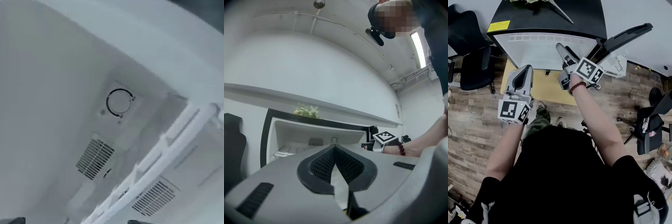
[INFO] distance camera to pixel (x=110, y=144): 26.9 centimeters
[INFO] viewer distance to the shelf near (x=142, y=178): 9.0 centimeters
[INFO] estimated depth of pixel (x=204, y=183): 24.8 centimeters
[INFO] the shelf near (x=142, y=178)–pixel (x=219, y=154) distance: 21.9 centimeters
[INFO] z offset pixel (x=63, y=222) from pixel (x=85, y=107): 4.2 centimeters
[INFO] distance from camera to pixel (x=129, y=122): 25.7 centimeters
